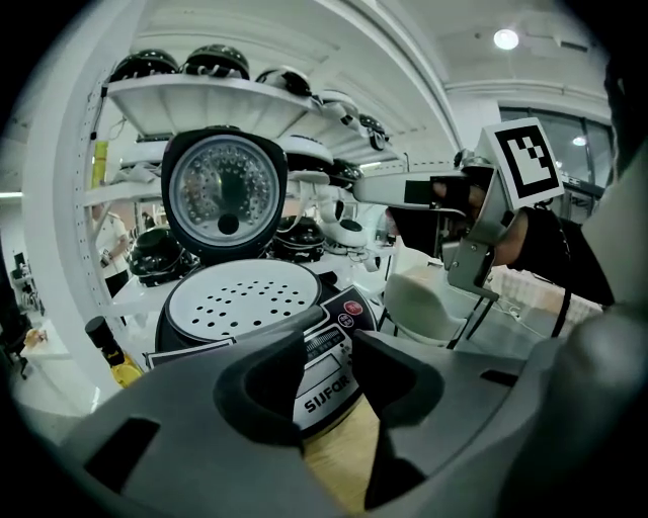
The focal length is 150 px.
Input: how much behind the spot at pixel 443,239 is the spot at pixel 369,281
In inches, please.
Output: 60.8in
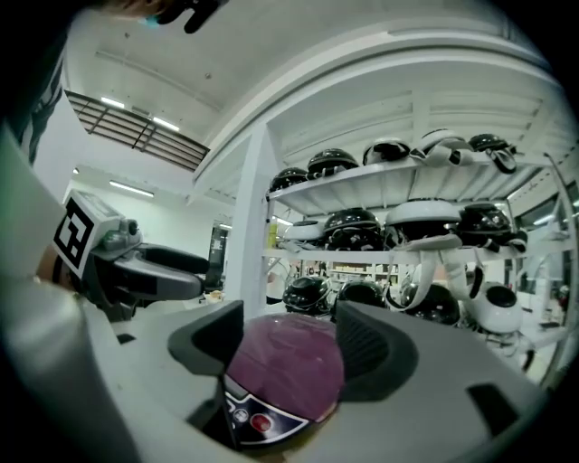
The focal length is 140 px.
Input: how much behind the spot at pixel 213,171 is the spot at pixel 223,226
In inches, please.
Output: 104.7in
